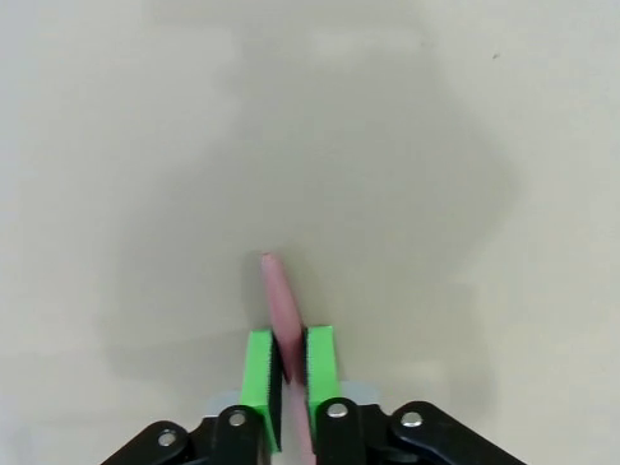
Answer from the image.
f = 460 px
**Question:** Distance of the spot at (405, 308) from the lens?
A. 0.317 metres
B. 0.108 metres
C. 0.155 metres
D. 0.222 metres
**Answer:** C.

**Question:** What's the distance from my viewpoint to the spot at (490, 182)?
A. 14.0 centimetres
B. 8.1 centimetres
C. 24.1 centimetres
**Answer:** A.

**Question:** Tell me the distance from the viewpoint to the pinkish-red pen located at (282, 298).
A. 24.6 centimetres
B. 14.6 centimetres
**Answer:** B.

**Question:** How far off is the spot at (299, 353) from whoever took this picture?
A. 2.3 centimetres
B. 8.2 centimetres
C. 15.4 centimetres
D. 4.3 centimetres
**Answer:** C.

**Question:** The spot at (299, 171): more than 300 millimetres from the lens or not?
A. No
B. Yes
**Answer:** A.

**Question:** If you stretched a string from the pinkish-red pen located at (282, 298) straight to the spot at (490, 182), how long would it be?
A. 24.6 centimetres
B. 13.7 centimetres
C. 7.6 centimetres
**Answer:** C.

